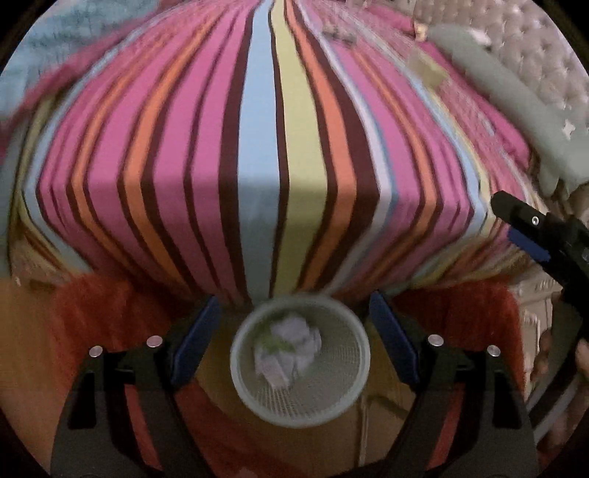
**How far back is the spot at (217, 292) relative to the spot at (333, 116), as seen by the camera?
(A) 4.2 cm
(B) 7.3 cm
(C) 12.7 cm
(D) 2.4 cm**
C

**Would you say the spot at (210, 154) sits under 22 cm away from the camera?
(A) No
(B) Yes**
B

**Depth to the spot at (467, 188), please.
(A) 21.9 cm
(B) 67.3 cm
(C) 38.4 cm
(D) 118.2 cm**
A

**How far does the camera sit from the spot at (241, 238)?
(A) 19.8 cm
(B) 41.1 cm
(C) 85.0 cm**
A

